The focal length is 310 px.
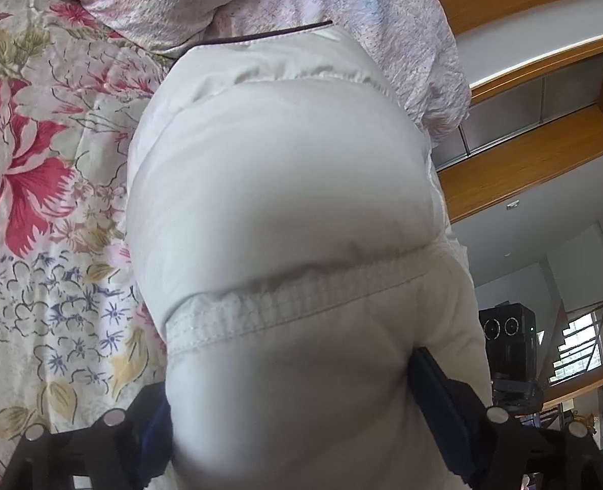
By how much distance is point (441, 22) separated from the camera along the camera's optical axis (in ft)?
1.187

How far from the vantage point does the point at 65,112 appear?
0.429ft

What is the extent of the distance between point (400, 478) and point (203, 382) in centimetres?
7.5

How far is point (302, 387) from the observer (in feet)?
0.261

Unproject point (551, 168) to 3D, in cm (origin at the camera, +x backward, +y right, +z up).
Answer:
(-120.7, 129.8, 44.1)

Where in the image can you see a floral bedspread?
(5, 197)

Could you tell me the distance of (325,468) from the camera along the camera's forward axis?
2.99 inches

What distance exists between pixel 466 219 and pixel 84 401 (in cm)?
180.2

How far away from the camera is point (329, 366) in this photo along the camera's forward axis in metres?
0.084

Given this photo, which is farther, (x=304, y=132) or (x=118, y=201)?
(x=118, y=201)

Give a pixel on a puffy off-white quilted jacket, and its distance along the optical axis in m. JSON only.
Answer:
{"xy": [279, 187], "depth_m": 0.092}

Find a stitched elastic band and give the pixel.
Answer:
[299, 297]

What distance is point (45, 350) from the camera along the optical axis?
3.42 inches

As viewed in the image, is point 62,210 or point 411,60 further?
point 411,60

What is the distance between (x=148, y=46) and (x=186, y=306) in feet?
0.843

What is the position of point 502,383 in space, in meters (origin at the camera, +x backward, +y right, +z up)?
(-0.189, 0.159, -0.105)

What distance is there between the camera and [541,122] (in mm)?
1253

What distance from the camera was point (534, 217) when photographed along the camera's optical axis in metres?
1.816

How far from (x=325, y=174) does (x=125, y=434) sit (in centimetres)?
9.6

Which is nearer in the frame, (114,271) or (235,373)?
(235,373)
